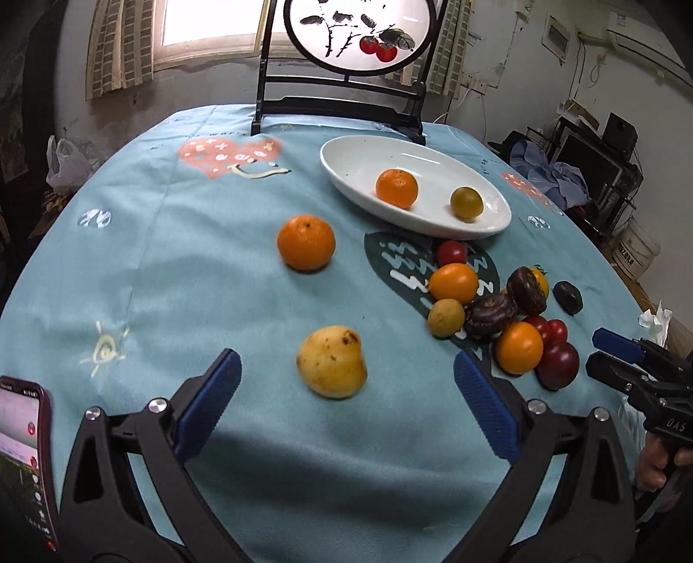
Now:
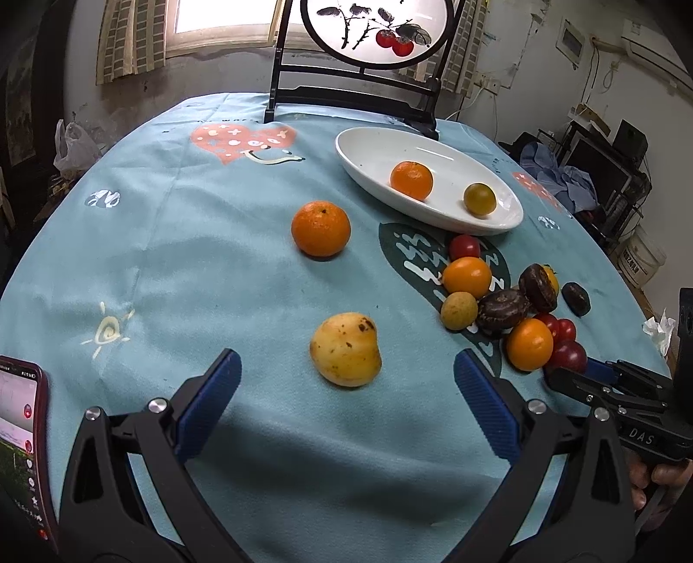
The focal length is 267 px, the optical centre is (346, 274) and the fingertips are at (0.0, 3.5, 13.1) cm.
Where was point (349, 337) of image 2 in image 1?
[333, 351]
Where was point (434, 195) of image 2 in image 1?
[420, 202]
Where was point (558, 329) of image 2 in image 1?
[548, 330]
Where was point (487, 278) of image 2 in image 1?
[474, 283]
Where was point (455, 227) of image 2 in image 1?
[442, 233]
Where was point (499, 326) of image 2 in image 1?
[487, 331]
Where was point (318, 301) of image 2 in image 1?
[306, 314]
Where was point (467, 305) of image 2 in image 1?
[453, 312]
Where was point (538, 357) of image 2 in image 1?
[528, 360]
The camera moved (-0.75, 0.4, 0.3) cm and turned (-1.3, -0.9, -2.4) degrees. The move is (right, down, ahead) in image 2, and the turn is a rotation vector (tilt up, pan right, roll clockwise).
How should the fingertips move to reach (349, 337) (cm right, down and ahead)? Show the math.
Same point in image 1: (333, 351)
Lens distortion: small
Corrected for the turn = (333, 351) rotated by (1.3, 0.9, 2.4) degrees = (334, 344)
Parallax in x = 334 - 349 = -15 px
Pixels from centre = 334 - 346 = -12 px
Depth = (focal length · move right - pixels from centre · move ahead) / parallax = (267 · (-0.75) - (-12) · 0.3) / (-15) = (-200.25 - (-3.6)) / (-15) = -196.65 / (-15) = 13.1 cm
Right of the camera = (x - centre x) · depth / focal length = (349 - 346) · 13.1 / 267 = 0.1 cm
Down from the camera = (y - centre y) · depth / focal length = (337 - 274) · 13.1 / 267 = 3.1 cm
Offset = (right, down, depth) - fingertips = (0.1, 3.1, 13.1) - (0.0, 3.5, 13.1) = (0.1, -0.4, 0.0) cm
Would closing now pinch that exact spot? yes
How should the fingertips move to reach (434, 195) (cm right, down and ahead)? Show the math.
Same point in image 1: (420, 202)
Lens distortion: small
Corrected for the turn = (420, 202) rotated by (1.3, 0.9, 2.4) degrees = (428, 198)
Parallax in x = 428 - 434 = -6 px, too small to triangulate
Depth ≈ 30.2 cm
Right of the camera ≈ 10.7 cm
Down from the camera ≈ -9.6 cm
Offset = (right, down, depth) - fingertips = (10.7, -9.6, 30.2) - (0.0, 3.5, 13.1) = (10.7, -13.1, 17.1) cm
Would closing now pinch that exact spot? no
